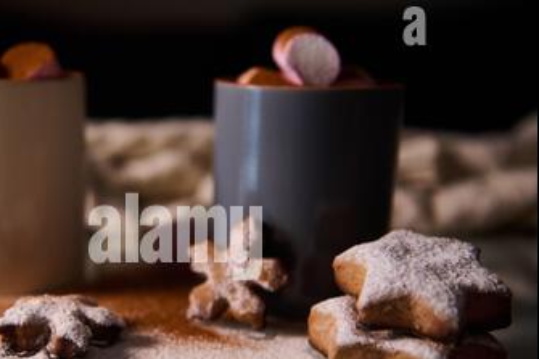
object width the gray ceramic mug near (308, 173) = 8.7 cm
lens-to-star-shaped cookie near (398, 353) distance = 49.1 cm
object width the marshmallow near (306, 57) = 2.2 cm
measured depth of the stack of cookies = 49.2 cm
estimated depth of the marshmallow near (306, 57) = 55.7 cm
